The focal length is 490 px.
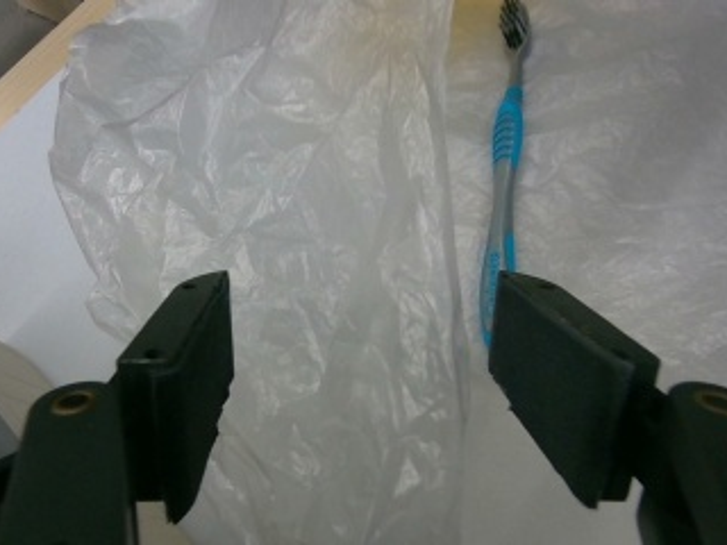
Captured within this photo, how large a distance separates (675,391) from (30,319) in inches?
10.77

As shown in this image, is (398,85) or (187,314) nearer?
(187,314)

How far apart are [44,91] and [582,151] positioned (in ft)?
1.14

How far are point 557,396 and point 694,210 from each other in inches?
6.27

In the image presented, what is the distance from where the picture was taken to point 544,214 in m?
0.21

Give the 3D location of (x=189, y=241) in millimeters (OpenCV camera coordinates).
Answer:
(-85, -15, 234)

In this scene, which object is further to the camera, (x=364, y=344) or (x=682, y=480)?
(x=364, y=344)

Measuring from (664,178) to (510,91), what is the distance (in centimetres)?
7.7

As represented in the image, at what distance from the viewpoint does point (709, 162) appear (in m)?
0.21

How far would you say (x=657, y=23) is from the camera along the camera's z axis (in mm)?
249

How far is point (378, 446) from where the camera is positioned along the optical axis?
181 millimetres

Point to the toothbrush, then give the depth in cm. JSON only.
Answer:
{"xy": [505, 191], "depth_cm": 21.6}

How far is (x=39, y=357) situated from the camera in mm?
228

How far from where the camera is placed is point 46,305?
0.24 metres

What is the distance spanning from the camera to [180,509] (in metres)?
0.07

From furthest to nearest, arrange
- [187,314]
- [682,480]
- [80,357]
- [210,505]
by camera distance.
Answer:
[80,357]
[210,505]
[187,314]
[682,480]

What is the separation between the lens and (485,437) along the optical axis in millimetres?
179

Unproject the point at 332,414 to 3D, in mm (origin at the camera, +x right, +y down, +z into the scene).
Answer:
(-12, 55, 190)
